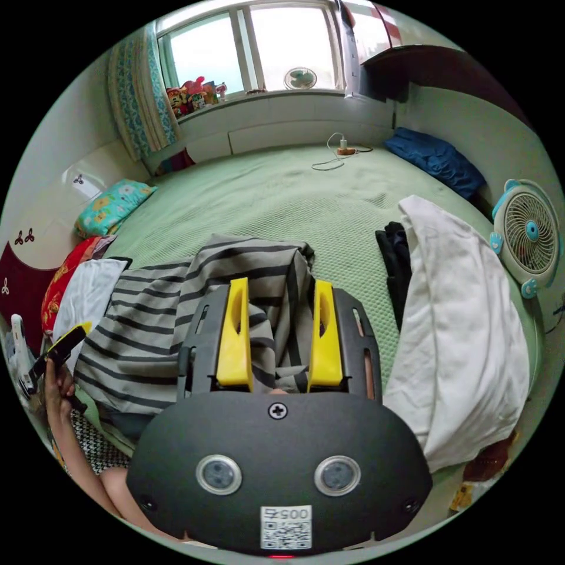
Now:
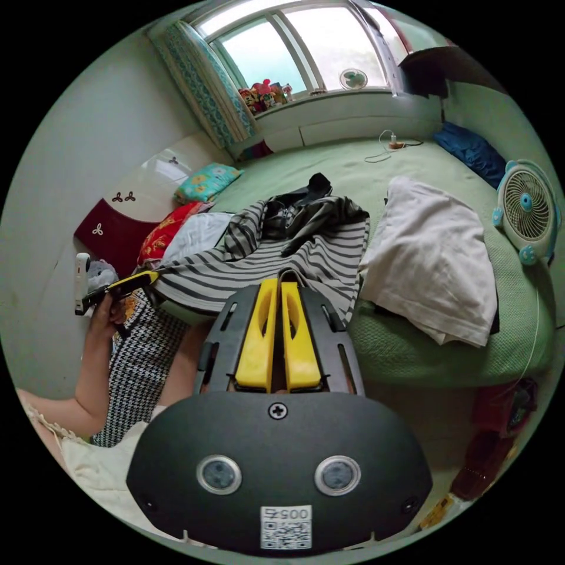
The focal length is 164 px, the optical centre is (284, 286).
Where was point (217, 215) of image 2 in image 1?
[104, 265]
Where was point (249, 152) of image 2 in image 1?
[168, 164]
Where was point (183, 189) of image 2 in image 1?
[82, 218]
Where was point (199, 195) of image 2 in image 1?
[98, 227]
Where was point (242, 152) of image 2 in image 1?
[160, 164]
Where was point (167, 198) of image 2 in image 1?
[67, 231]
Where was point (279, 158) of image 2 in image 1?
[201, 169]
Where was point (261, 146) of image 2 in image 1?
[182, 156]
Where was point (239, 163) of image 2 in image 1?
[155, 179]
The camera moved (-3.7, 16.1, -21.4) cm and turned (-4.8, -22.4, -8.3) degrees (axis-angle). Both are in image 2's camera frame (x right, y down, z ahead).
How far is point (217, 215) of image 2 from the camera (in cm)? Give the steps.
Match in image 1: (104, 265)
Lens distortion: too large to triangulate
Depth by eye ~ 64.9 cm
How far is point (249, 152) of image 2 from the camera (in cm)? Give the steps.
Match in image 1: (168, 164)
Lens distortion: too large to triangulate
Depth by eye ~ 125.0 cm
